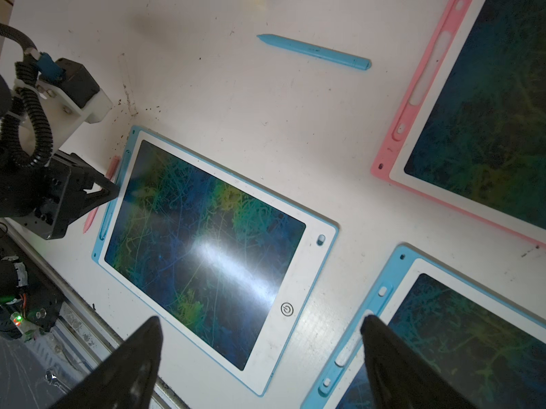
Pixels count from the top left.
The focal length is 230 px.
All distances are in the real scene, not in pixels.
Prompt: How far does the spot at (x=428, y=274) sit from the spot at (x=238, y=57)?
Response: ~27.3 cm

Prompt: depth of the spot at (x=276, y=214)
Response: ~24.1 cm

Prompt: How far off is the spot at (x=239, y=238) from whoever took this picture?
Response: ~25.2 cm

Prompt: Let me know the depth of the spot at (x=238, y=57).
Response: ~25.2 cm

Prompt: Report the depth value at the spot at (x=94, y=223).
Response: ~31.8 cm

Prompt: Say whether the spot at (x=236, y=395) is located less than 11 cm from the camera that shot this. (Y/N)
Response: N

